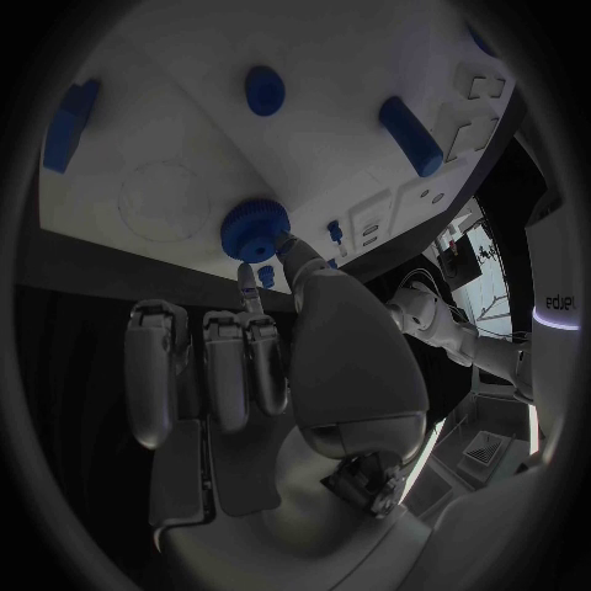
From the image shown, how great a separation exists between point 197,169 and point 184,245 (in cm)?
6.4

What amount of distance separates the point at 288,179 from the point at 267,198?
0.031 m

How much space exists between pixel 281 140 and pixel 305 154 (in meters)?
0.017

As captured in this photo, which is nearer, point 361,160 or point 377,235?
point 361,160

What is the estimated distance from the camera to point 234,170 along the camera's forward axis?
0.280ft

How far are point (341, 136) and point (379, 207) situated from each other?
0.370ft

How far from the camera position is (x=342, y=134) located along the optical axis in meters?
0.070

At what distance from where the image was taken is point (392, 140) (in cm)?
7.7

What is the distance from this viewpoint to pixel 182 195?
0.083 metres

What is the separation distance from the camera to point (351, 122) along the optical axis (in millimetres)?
64

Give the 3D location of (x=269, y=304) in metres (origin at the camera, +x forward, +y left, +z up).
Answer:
(0.386, 0.049, -0.016)

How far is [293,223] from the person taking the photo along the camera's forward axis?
155 millimetres

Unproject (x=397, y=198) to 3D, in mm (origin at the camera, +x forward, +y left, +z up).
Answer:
(159, -125, 91)

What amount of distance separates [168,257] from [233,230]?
6.9 cm

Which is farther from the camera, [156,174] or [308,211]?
[308,211]

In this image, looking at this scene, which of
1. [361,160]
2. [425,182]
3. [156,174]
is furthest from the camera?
[425,182]

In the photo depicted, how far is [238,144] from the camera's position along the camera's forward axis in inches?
2.37

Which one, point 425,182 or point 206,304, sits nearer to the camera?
point 425,182

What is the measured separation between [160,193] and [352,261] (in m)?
0.325

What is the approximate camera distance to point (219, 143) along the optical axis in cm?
6.7

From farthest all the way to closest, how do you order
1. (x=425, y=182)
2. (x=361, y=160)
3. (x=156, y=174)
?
(x=425, y=182), (x=361, y=160), (x=156, y=174)

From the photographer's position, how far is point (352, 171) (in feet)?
0.315

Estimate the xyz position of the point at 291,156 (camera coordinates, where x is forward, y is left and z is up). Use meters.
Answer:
(0.077, -0.001, 0.059)
